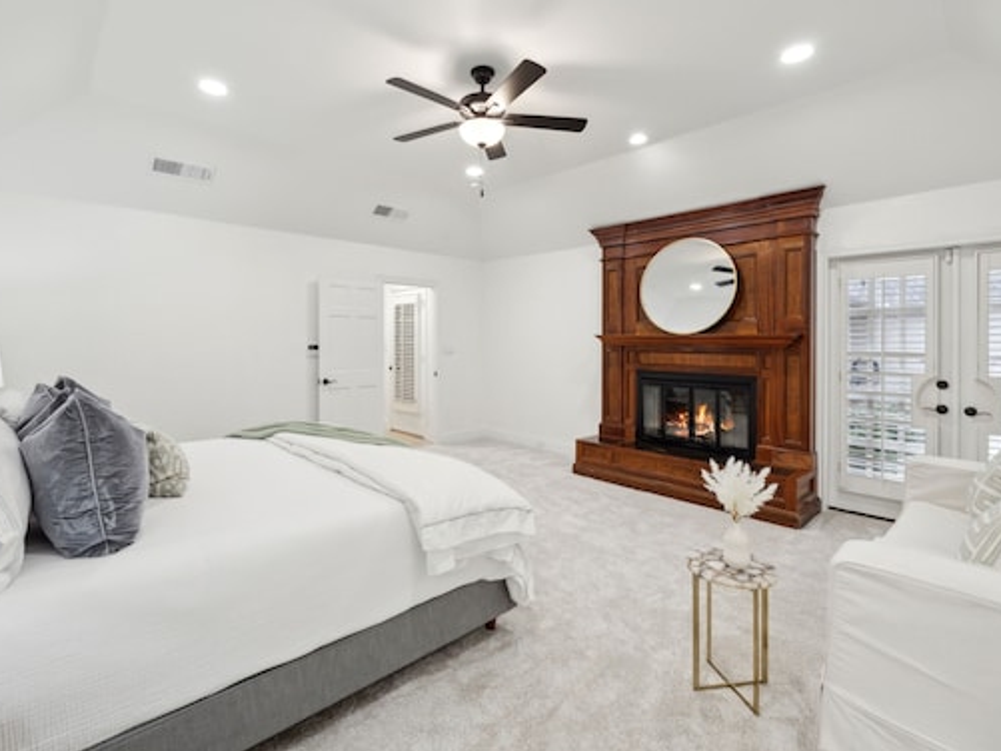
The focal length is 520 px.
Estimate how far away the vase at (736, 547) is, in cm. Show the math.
Endpoints: (732, 520), (740, 568)
Physical size ≈ 17.4 cm
Apparent size = √((740 - 732)² + (568 - 520)²) = 49 px
Distance = focal length · physical size / apparent size = 520 · 17.4 / 49 = 184.7 cm
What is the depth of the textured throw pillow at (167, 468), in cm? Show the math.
Endpoints: (159, 432), (163, 498)
Physical size ≈ 25.6 cm
Apparent size = √((163 - 159)² + (498 - 432)²) = 66 px
Distance = focal length · physical size / apparent size = 520 · 25.6 / 66 = 201.7 cm
